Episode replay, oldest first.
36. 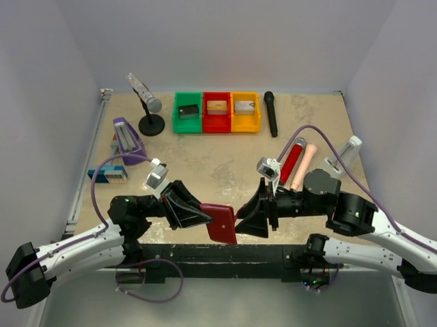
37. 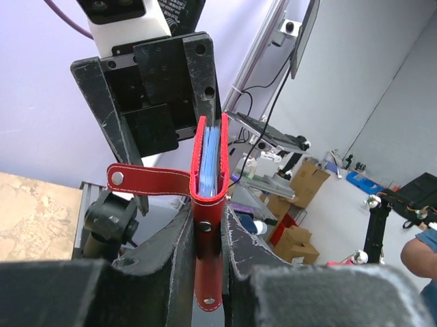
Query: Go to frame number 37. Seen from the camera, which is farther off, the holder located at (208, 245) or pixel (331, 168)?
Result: Pixel (331, 168)
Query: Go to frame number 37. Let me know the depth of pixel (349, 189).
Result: 2.64 metres
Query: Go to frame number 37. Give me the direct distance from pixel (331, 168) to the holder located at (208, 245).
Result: 2.99 metres
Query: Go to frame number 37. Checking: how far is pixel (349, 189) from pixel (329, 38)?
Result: 1.45 metres
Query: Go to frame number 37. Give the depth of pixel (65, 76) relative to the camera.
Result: 0.62 metres
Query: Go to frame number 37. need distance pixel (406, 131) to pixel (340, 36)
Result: 1.14 metres
